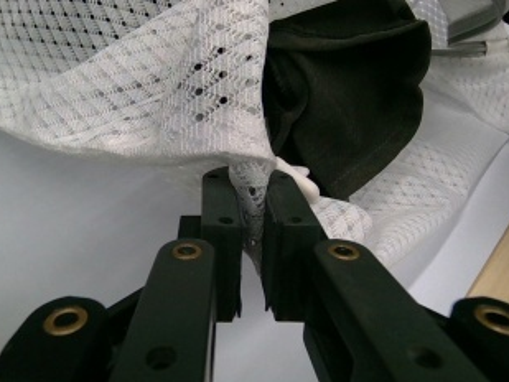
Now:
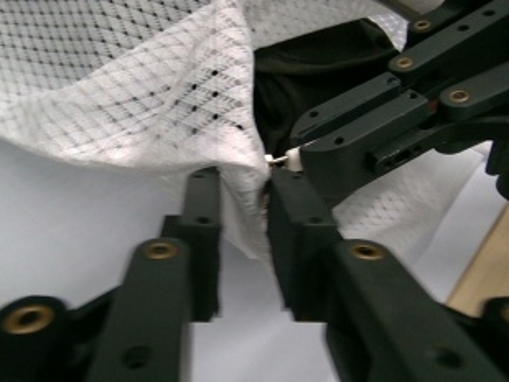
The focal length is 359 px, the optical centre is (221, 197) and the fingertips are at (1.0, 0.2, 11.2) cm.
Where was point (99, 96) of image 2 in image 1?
[101, 82]
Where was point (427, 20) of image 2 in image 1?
out of view
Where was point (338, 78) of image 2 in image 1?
[359, 52]
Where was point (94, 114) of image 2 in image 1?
[94, 101]
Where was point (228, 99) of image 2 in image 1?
[237, 79]
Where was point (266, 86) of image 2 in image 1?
[279, 64]
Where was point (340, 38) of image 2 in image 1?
[360, 9]
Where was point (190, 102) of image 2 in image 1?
[193, 85]
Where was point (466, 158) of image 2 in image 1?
[493, 136]
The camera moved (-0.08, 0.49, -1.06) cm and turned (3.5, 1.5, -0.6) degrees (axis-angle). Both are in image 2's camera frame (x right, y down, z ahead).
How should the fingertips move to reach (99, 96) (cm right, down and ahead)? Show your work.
In image 1: (101, 82)
Lens distortion: small
With the camera's turn undone = (101, 82) rotated by (-3.5, -1.5, 0.6) degrees = (94, 104)
Disparity in y = 104 - 96 = 8 px, too small to triangulate
Depth by eye: about 15.1 cm
Right of the camera = (x - centre x) * depth / focal length = (99 - 221) * 15.1 / 359 = -5.1 cm
Down from the camera = (y - centre y) * depth / focal length = (96 - 197) * 15.1 / 359 = -4.2 cm
Offset = (right, down, depth) - fingertips = (-5.1, -4.2, 15.1) - (1.0, 0.2, 11.2) = (-6.1, -4.4, 3.9) cm
Between the fingers? no
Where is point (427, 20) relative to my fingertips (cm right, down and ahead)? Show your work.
In image 1: out of view, so can't triangulate
Depth by eye: about 14.2 cm
Right of the camera: about 8.3 cm
Down from the camera: about -7.1 cm
Offset = (right, down, depth) - fingertips = (8.3, -7.1, 14.2) - (1.0, 0.2, 11.2) = (7.3, -7.3, 3.0) cm
Between the fingers? no
